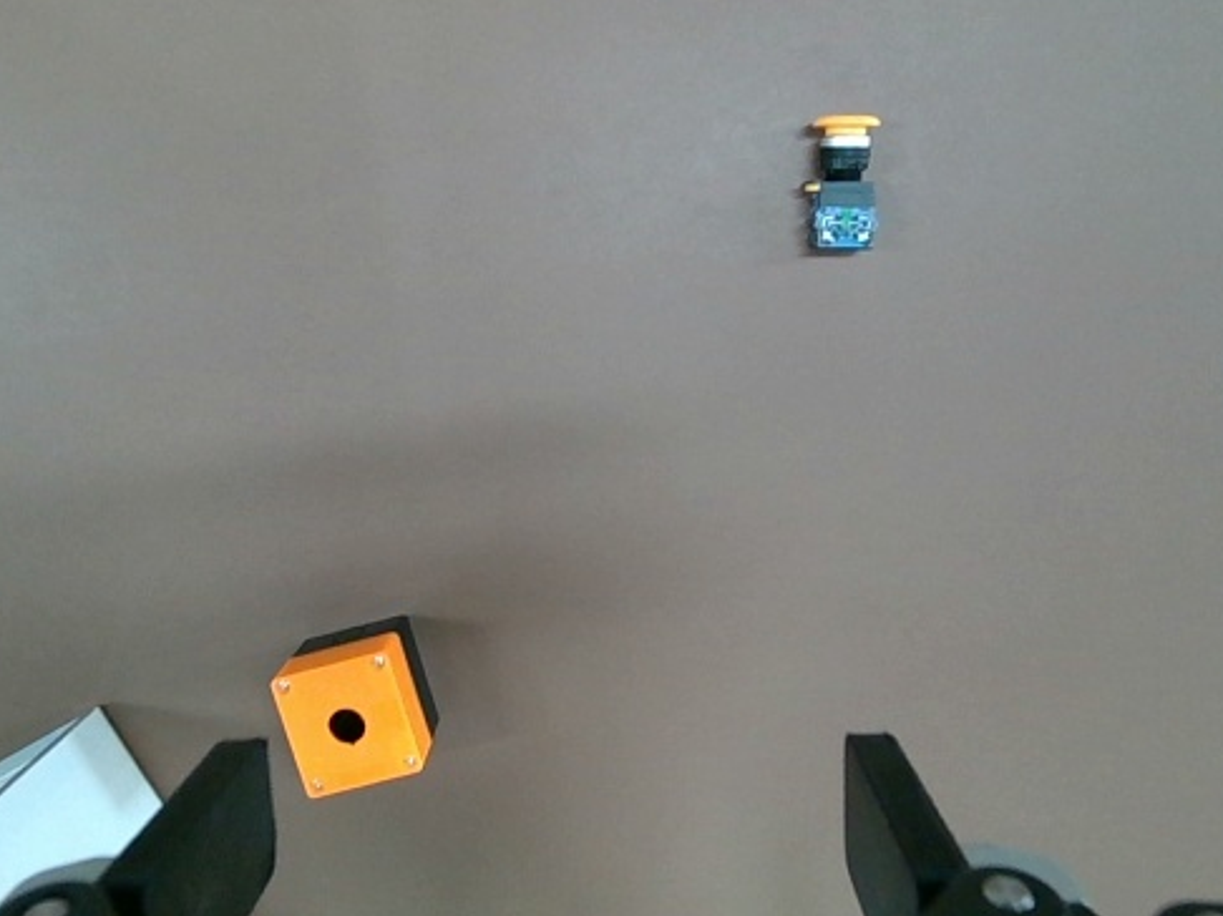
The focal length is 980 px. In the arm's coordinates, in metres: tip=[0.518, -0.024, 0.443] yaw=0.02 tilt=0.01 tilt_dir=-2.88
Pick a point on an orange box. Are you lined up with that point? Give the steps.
Orange box: at (356, 708)
Spot straight below the gripper: (607, 409)
Gap right in the picture ≈ -0.148 m
Gap up in the picture ≈ -0.165 m
Picture right, in the arm's axes = (cos(yaw), sin(yaw)) = (cos(0.02), sin(0.02)) = (1.000, 0.020)
Picture up, in the arm's axes = (-sin(yaw), cos(yaw)) = (-0.020, 1.000)
Move = gap right × picture right + gap up × picture up = -0.148 × (1.000, 0.020) + (-0.165) × (-0.020, 1.000) = (-0.145, -0.168) m
Target = tip + move = (0.518, -0.024) + (-0.145, -0.168) = (0.373, -0.192) m
Distance to move = √((-0.145)² + (-0.168)²) = 0.222 m
Lined up (within 0.02 m)? 0.222 ≥ 0.02, so no
